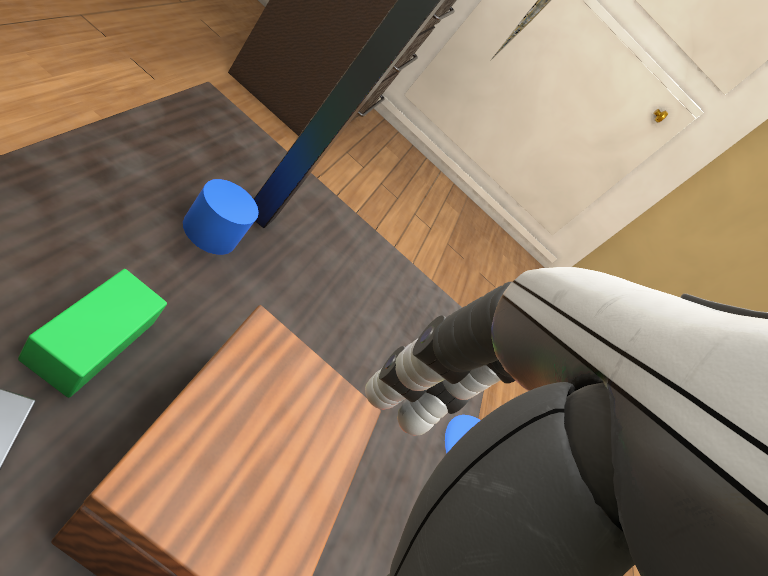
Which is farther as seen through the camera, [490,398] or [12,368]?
[490,398]

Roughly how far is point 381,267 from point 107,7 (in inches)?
80.11

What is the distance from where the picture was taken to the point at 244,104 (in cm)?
235.8

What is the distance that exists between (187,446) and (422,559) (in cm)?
30.3

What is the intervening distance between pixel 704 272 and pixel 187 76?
291.5 centimetres

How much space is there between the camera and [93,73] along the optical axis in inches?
73.88

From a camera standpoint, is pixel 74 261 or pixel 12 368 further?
pixel 74 261

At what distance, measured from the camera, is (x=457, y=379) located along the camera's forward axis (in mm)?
174

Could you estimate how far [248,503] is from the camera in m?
0.359

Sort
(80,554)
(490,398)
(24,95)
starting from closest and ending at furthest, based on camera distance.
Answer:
(80,554) < (24,95) < (490,398)

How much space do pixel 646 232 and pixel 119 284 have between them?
327.6cm

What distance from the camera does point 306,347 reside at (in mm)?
473

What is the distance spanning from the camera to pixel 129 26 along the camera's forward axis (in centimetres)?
217.0

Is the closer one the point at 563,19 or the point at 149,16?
the point at 149,16

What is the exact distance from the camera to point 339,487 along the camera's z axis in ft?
1.355

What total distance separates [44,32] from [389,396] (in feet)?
7.134

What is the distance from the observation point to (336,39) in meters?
2.228

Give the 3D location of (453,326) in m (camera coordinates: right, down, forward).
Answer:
(0.020, 0.011, 0.160)

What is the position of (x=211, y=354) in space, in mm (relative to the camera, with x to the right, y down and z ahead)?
(-155, 60, 506)

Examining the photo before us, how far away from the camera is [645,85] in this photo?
2.757 meters

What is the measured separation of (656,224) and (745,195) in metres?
0.445

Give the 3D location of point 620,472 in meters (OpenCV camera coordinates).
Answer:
(0.030, 0.023, 0.071)

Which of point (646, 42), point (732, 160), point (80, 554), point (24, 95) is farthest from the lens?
point (732, 160)
